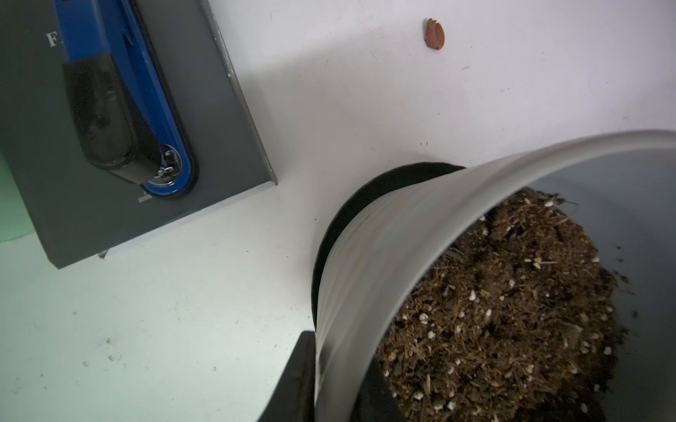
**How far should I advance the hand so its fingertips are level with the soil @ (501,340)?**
Approximately 30 millimetres.

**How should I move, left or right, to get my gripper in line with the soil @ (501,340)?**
Right, no doubt.

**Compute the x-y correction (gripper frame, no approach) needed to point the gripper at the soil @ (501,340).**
Shift 100 millimetres to the right and 42 millimetres down.

